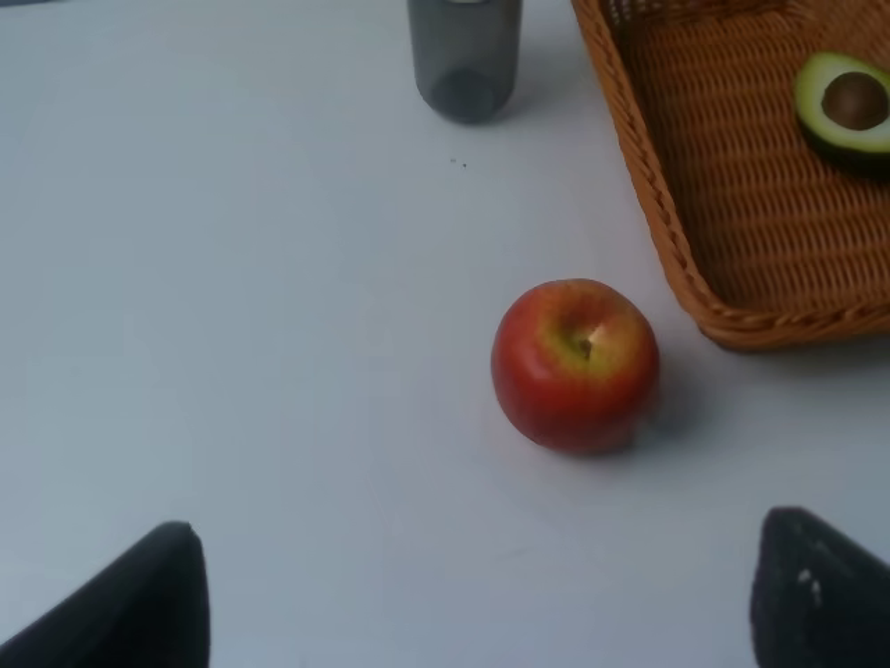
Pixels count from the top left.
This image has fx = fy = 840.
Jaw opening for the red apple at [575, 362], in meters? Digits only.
0.077
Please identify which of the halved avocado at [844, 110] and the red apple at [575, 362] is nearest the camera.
red apple
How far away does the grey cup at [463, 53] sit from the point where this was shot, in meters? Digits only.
0.484
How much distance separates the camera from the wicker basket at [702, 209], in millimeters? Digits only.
485
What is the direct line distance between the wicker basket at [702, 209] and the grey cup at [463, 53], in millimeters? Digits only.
163
